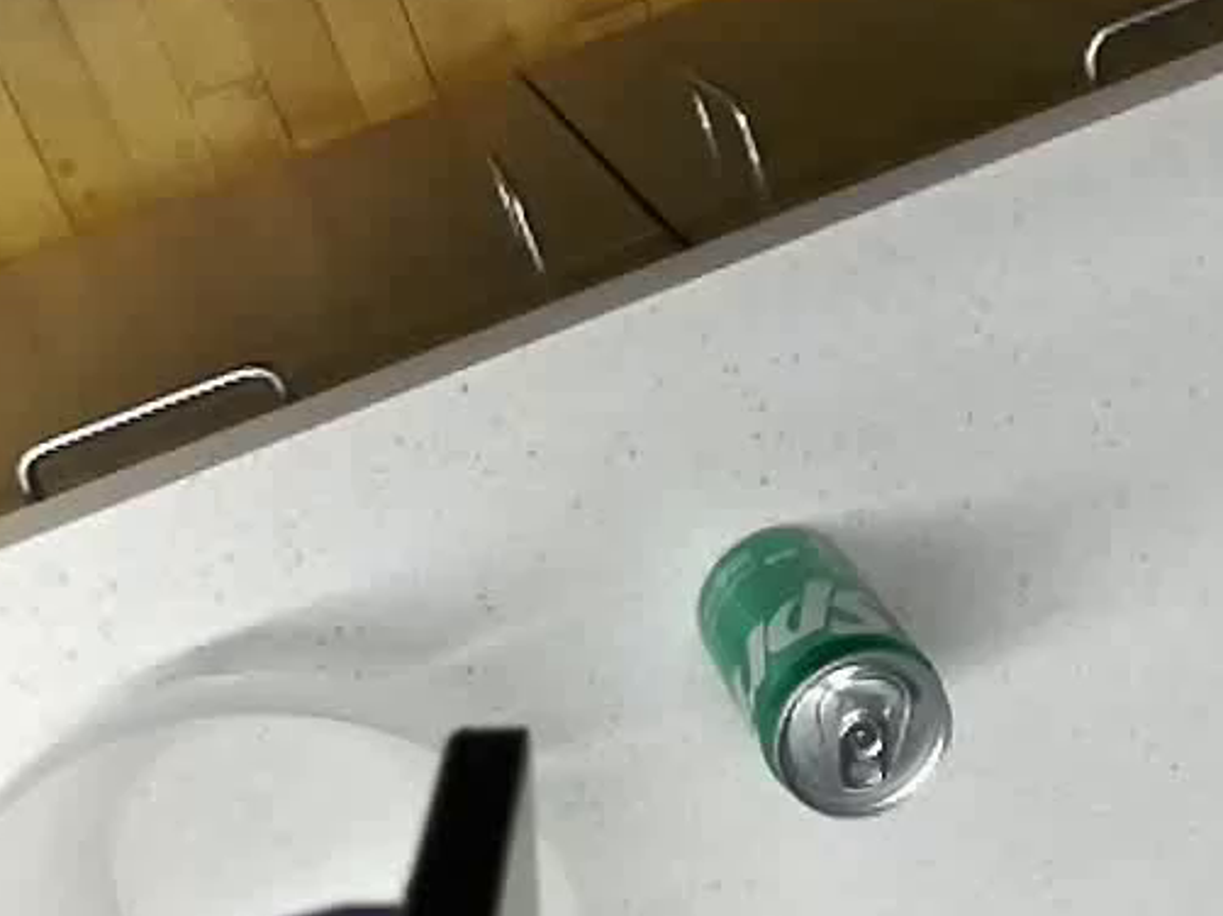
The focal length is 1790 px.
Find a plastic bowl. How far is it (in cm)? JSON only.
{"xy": [210, 841], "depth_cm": 60.1}
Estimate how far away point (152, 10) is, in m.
1.254
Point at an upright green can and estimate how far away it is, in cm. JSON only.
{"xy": [819, 666], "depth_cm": 50.9}
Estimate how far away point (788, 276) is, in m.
0.572
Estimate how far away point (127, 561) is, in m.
0.561
